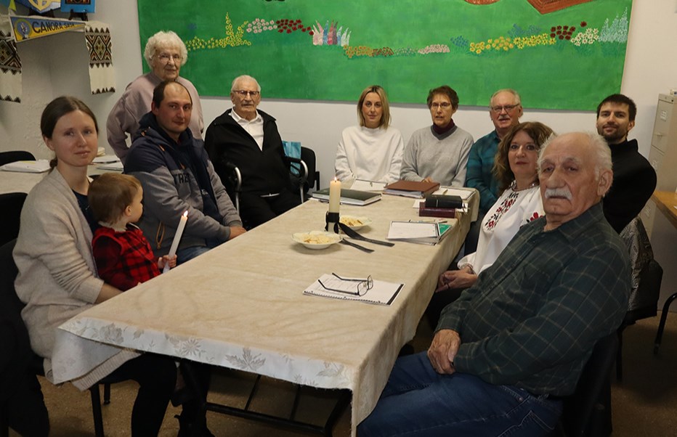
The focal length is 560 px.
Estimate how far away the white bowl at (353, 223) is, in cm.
236.7
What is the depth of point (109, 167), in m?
3.564
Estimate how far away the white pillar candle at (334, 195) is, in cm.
213.9
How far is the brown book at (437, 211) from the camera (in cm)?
261.2
